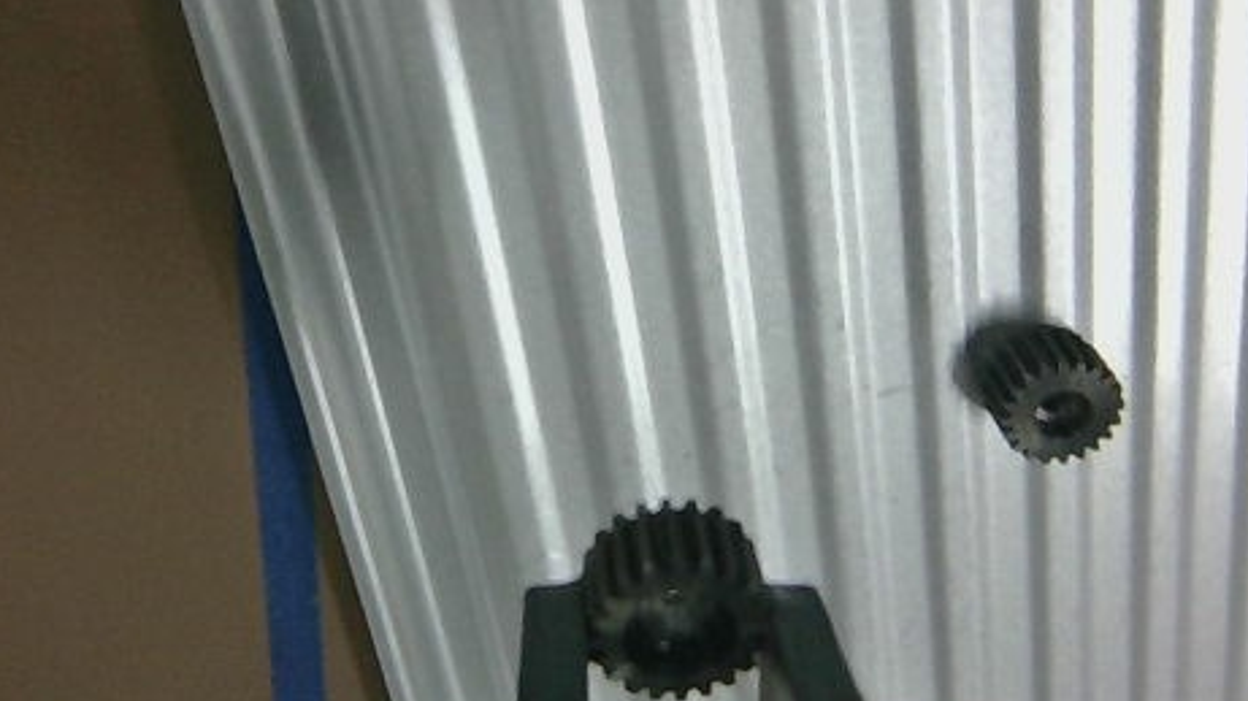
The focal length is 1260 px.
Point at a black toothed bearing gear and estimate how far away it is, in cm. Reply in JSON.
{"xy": [670, 585], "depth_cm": 14.4}
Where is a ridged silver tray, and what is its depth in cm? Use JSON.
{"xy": [523, 104], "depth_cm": 19.8}
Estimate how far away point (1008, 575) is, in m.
0.242
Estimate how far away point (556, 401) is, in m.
0.219
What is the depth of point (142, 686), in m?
0.239
